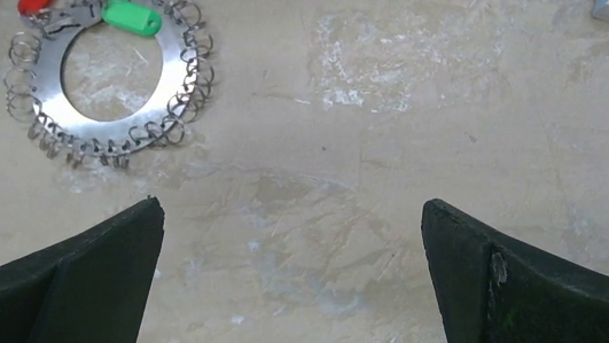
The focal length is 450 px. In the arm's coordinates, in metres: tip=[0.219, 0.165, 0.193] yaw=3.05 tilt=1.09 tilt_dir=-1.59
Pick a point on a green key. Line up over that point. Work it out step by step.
Green key: at (133, 17)
Going straight down, the gripper lands at: (325, 233)
Gap right in the picture ~ -0.147 m
Gap up in the picture ~ 0.169 m
Picture right, in the arm's axes = (cos(yaw), sin(yaw)) = (cos(3.05), sin(3.05)) = (-0.996, 0.091)
Picture up, in the arm's axes = (-sin(yaw), cos(yaw)) = (-0.091, -0.996)
Move = gap right * picture right + gap up * picture up = -0.147 * (-0.996, 0.091) + 0.169 * (-0.091, -0.996) = (0.131, -0.182) m
Goal = tip + move = (0.219, 0.165) + (0.131, -0.182) = (0.350, -0.017) m
Distance to move = sqrt(0.131**2 + (-0.182)**2) = 0.224 m
Lined up before moving (within 0.02 m)? 0.224 >= 0.02, so no
